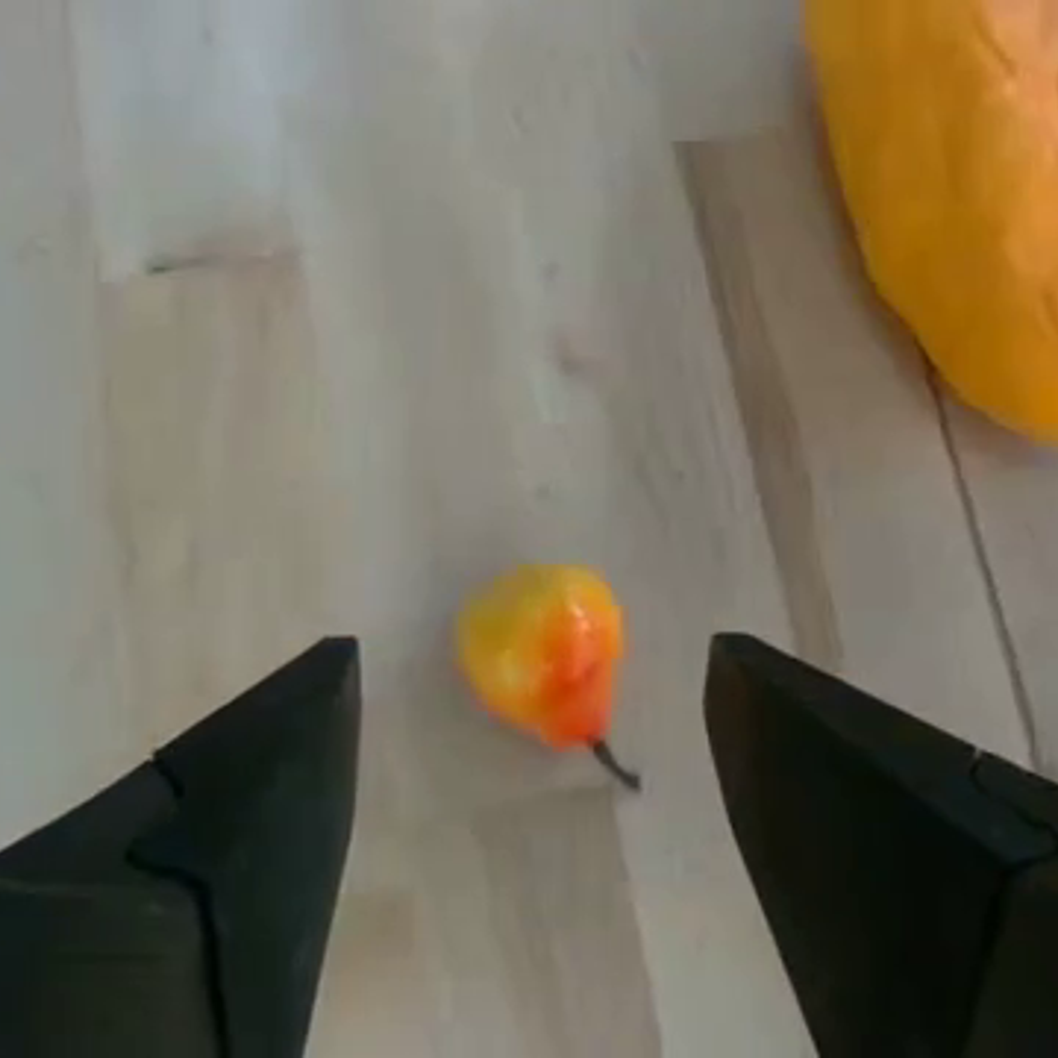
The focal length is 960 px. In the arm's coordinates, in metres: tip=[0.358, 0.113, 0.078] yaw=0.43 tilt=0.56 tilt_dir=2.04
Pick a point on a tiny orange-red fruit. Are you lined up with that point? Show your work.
Tiny orange-red fruit: pixel (542, 653)
Spot straight below the gripper: (533, 699)
Offset right in the image ≈ 0.002 m
Offset up in the image ≈ 0.008 m
Image right, in the arm's axes = (cos(yaw), sin(yaw)) = (cos(0.43), sin(0.43)) = (0.909, 0.417)
Image up, in the arm's axes = (-sin(yaw), cos(yaw)) = (-0.417, 0.909)
Move = offset right × image right + offset up × image up = 0.002 × (0.909, 0.417) + 0.008 × (-0.417, 0.909) = (-0.002, 0.008) m
Goal = tip + move = (0.358, 0.113) + (-0.002, 0.008) = (0.356, 0.121) m
Distance to move = √((-0.002)² + 0.008²) = 0.008 m
Lined up (within 0.02 m)? 0.008 < 0.02, so yes
